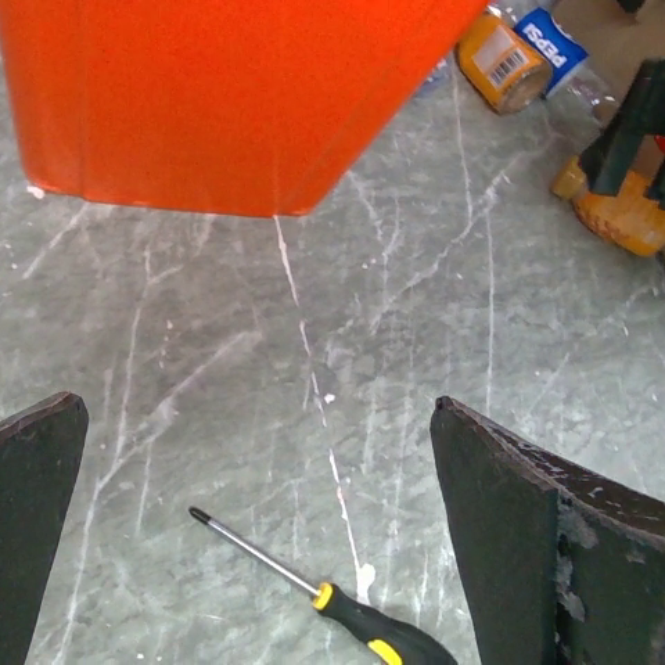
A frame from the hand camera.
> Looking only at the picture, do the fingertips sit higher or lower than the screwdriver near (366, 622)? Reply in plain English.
In the picture, the fingertips appear higher than the screwdriver near (366, 622).
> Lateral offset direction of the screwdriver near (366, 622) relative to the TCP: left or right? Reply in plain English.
Right for the screwdriver near (366, 622).
